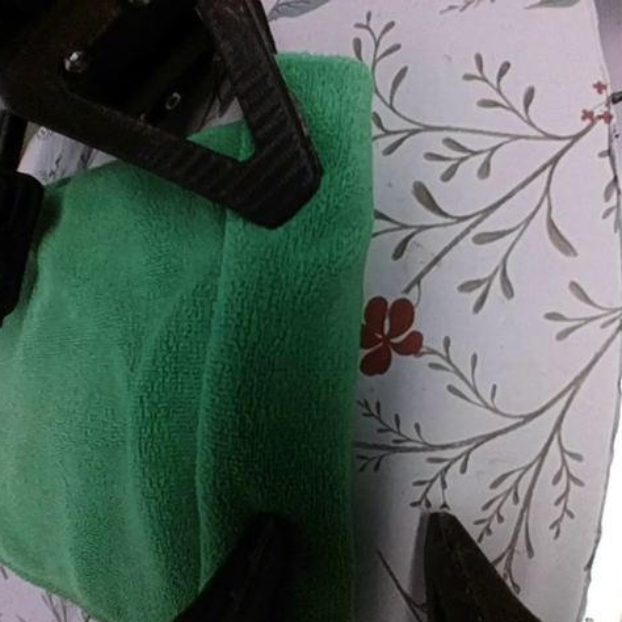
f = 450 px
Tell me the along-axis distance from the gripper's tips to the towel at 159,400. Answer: 17 mm
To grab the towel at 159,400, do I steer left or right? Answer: Left
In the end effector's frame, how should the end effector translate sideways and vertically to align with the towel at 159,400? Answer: 47 mm to the left; 25 mm up
